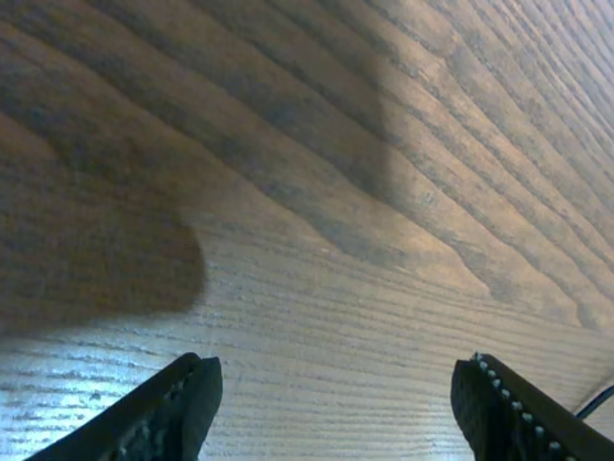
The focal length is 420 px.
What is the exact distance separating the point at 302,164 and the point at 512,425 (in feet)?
0.27

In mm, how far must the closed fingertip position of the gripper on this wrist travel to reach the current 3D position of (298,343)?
39

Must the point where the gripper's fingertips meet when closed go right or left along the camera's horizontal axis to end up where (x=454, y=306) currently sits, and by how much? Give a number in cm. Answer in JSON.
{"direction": "right", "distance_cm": 5.3}

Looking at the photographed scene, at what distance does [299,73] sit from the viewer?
0.11 m

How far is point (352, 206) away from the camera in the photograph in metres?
0.13

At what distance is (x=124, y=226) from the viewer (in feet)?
0.33

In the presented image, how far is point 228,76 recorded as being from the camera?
0.340ft

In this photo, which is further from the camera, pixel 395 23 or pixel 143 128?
pixel 395 23

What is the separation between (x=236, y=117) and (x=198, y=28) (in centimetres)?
2.1

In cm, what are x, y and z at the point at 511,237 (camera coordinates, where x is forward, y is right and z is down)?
(17.1, 8.7, 0.3)

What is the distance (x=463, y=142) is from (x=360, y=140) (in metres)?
0.04

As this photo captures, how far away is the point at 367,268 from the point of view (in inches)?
5.44

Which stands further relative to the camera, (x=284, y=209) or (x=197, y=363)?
(x=284, y=209)

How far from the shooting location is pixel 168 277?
0.11 m

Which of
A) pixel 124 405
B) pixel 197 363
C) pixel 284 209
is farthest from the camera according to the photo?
pixel 284 209

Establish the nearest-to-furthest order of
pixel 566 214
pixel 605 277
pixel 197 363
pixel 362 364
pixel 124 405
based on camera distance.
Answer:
pixel 124 405 < pixel 197 363 < pixel 362 364 < pixel 566 214 < pixel 605 277

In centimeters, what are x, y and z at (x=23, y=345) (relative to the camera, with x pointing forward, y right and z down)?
(9.7, -6.3, 2.6)

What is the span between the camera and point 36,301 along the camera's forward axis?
96 mm

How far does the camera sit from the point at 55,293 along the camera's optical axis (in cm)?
9.8

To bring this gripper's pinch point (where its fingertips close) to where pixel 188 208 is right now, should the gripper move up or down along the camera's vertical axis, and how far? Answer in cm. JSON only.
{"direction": "up", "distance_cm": 4.0}

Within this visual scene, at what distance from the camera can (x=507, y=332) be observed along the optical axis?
18.7 centimetres

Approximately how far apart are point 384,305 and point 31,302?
0.335 feet

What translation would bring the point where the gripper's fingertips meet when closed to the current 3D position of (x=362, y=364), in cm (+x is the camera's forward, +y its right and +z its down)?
(5.3, 1.3, 1.4)

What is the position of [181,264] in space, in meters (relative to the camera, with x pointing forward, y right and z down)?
(0.109, -0.032, 0.009)

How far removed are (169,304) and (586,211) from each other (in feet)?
0.64

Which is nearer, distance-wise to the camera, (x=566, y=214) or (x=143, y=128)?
(x=143, y=128)

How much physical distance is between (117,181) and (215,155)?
23 millimetres
